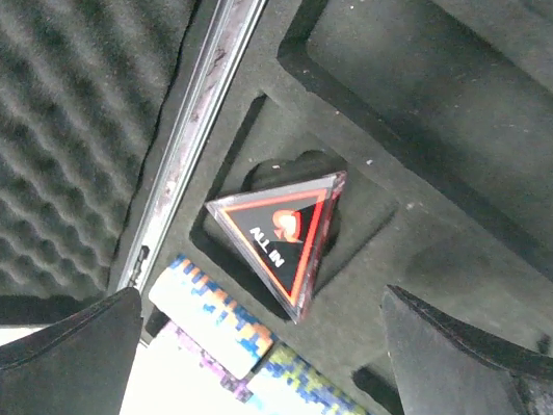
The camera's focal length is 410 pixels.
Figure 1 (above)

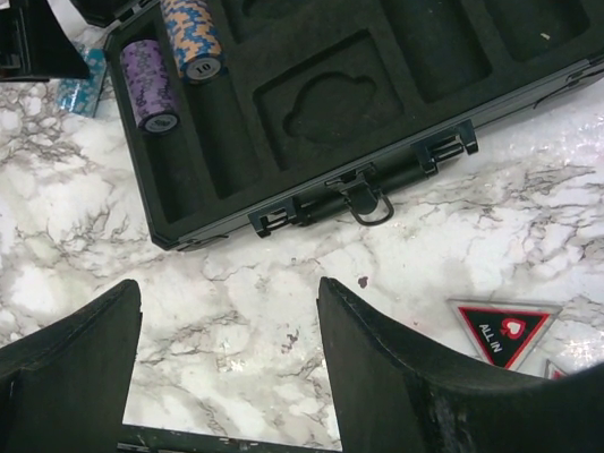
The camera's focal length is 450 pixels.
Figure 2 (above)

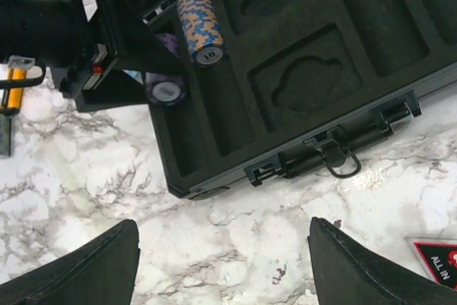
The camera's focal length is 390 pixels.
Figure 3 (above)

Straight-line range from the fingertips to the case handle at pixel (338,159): 22.5 cm.
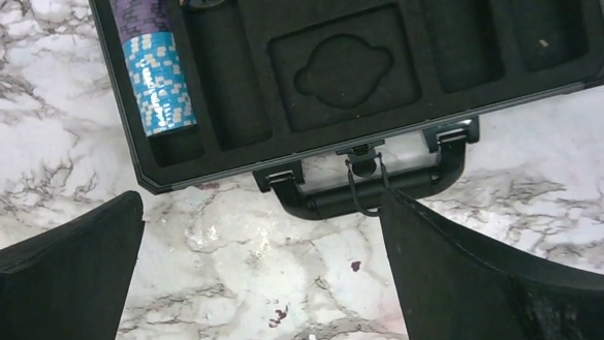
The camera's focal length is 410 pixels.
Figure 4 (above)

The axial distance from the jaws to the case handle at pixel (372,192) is 9.0 cm.
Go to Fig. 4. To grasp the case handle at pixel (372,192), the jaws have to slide right.
